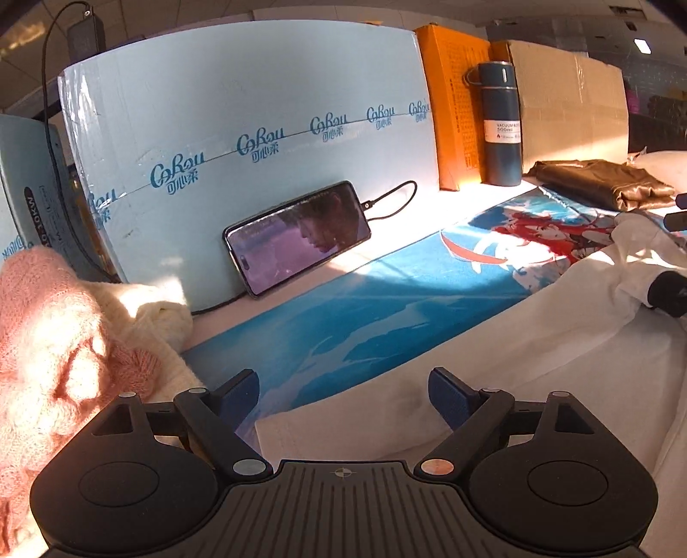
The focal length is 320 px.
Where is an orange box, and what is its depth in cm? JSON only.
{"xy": [449, 53], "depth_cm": 39.6}
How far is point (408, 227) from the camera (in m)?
0.402
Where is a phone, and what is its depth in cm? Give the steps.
Pixel: (294, 237)
Opposite edges: (283, 204), (313, 267)
Size in pixels = sqrt((313 - 283)^2 + (267 - 204)^2) = 70 px
True size ≈ 7.5 cm
Distance from the camera = focal length * true size / size in pixels = 320 * 7.5 / 70 = 34.3 cm
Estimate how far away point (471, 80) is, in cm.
43.2
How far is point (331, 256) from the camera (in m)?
0.356
